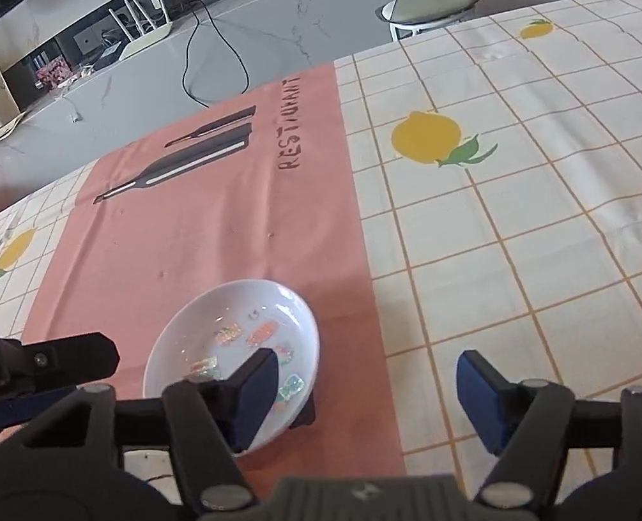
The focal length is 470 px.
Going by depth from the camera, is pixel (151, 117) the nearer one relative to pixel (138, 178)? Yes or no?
No

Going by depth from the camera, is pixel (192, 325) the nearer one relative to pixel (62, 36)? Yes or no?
Yes

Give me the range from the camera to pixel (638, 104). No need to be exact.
262 millimeters

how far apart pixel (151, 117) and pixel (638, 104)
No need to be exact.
1516 millimeters

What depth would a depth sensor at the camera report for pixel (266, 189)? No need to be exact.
338 millimeters

